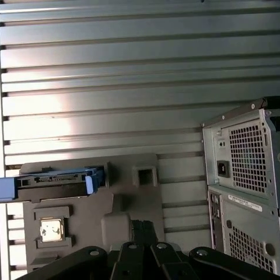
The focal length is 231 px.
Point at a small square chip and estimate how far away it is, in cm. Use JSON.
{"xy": [51, 229], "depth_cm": 34.7}
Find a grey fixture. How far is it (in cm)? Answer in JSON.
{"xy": [133, 192], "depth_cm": 36.8}
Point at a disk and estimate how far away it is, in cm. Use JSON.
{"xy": [51, 181], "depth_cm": 21.9}
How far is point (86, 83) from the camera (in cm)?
38.1
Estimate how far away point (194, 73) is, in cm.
38.7
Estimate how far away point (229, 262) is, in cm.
10.0
